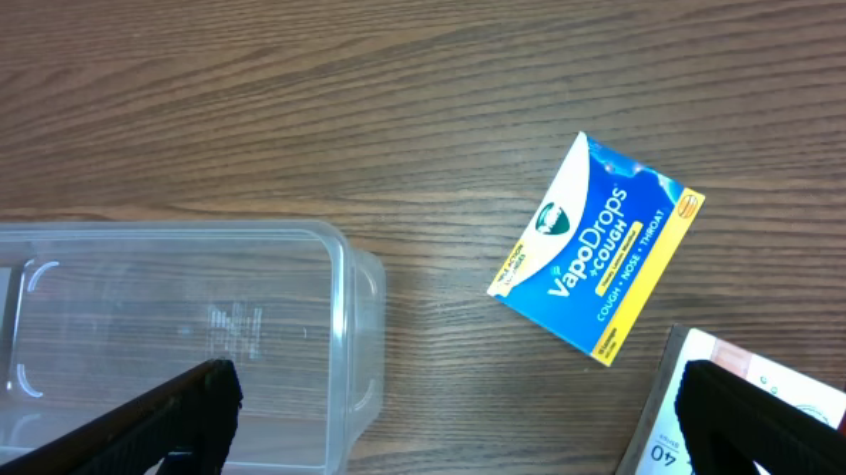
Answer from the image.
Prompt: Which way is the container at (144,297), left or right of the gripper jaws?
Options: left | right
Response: left

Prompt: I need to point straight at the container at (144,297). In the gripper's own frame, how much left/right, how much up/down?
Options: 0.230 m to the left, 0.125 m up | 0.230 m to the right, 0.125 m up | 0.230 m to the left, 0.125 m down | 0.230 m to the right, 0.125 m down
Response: 0.230 m to the left, 0.125 m down

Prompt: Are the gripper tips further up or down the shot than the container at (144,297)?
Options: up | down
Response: down

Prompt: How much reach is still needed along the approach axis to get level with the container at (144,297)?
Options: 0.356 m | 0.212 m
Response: 0.212 m

